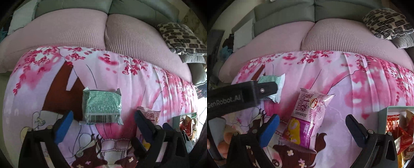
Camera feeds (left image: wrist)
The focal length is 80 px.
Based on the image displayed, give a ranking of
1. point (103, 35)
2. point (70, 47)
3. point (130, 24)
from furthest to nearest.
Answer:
point (130, 24) → point (103, 35) → point (70, 47)

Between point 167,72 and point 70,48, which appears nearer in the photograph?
point 70,48

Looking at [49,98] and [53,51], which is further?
[53,51]

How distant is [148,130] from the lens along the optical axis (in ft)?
0.216

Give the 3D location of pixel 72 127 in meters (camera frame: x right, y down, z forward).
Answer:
(-0.052, 0.066, 0.115)

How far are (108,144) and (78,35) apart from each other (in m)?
0.336

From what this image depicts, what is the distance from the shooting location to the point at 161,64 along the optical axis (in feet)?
0.814

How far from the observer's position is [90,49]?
0.197 meters

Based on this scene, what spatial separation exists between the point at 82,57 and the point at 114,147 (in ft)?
0.680

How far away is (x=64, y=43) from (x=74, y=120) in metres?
0.235

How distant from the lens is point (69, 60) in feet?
0.538

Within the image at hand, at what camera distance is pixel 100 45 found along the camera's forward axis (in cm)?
25.2

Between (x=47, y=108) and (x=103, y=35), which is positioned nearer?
(x=47, y=108)

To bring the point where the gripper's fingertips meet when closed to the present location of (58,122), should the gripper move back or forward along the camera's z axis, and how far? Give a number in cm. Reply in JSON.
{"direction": "back", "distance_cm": 5.5}

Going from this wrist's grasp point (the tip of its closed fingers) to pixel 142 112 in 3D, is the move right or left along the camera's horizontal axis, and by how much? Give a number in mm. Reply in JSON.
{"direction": "right", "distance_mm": 80}

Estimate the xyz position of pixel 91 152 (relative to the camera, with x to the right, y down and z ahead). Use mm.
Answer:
(-22, 116, 109)

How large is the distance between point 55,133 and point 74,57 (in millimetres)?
163

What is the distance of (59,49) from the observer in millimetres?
174

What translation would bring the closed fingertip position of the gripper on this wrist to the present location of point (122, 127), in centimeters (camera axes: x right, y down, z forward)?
(3.8, 4.1, 0.9)

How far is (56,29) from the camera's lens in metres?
0.225

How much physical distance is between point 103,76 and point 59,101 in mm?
102

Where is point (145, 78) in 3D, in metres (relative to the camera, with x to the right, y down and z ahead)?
(0.116, -0.030, 0.193)

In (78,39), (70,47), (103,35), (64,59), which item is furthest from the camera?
(103,35)

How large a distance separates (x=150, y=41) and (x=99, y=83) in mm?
342

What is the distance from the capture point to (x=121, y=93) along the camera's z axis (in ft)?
0.532

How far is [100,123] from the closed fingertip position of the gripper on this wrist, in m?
0.027

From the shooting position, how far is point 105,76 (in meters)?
0.167
